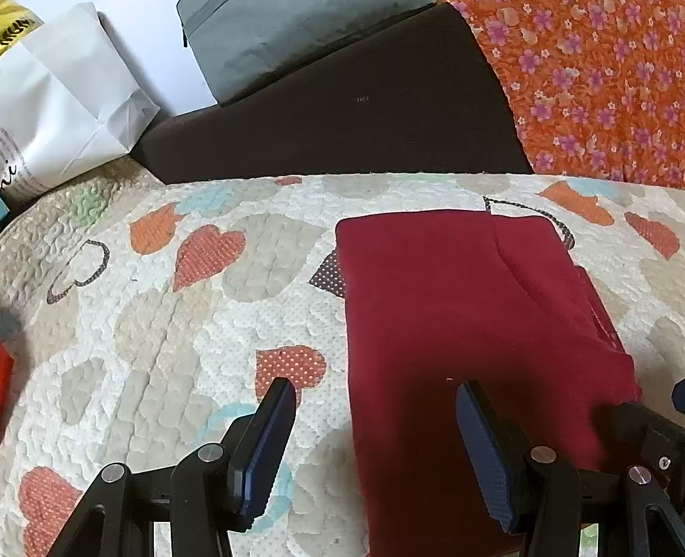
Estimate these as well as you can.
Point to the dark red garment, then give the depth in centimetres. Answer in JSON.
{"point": [464, 342], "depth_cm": 18.7}
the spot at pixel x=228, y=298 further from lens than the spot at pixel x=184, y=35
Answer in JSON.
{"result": false}
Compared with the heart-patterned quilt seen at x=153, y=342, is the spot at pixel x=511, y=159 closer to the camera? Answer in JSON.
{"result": false}
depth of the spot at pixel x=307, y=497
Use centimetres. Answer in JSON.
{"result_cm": 18.4}
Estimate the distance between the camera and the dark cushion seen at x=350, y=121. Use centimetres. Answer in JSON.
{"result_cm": 45.9}
